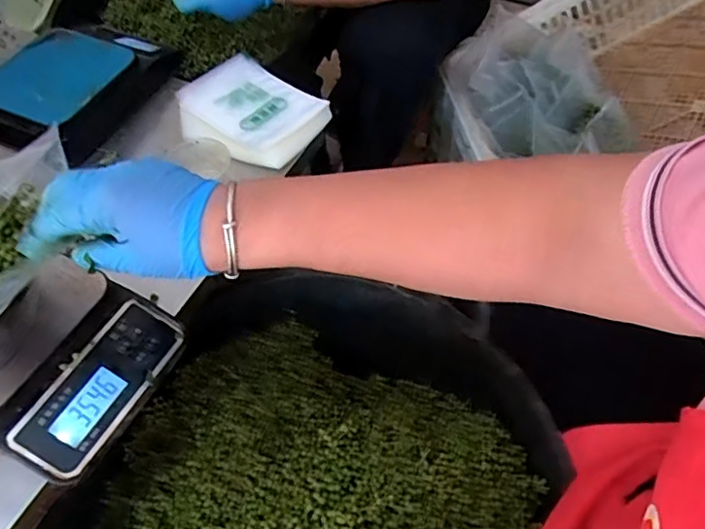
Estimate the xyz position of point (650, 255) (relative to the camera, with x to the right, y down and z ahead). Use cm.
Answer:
(14.2, -0.4, 27.4)

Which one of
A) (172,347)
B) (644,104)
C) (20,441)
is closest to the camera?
(20,441)

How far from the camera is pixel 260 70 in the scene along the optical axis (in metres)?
0.698

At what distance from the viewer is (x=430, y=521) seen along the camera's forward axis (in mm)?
510

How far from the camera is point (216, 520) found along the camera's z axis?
0.532 metres

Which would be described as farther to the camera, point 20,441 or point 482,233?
point 20,441

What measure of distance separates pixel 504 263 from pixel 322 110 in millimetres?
390

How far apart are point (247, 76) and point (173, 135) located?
0.380 feet

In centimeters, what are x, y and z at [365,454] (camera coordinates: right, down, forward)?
(1.3, 18.9, 57.4)

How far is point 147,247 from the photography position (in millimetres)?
325

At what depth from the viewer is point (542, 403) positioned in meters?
0.539

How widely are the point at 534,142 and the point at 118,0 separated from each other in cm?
69.1

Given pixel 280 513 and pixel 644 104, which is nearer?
pixel 280 513

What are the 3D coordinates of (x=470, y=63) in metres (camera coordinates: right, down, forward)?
(0.206, -0.352, 0.998)

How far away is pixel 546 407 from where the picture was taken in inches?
21.01

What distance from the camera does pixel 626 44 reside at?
3.315ft

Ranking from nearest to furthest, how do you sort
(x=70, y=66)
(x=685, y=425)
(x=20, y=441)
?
(x=685, y=425)
(x=20, y=441)
(x=70, y=66)

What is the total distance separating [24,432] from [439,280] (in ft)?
1.077

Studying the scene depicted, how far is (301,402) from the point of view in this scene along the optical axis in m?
0.636

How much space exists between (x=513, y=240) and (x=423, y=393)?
379 mm

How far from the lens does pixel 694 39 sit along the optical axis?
0.967m

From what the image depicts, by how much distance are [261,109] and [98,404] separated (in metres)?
0.374

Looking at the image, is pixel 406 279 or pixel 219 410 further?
pixel 219 410
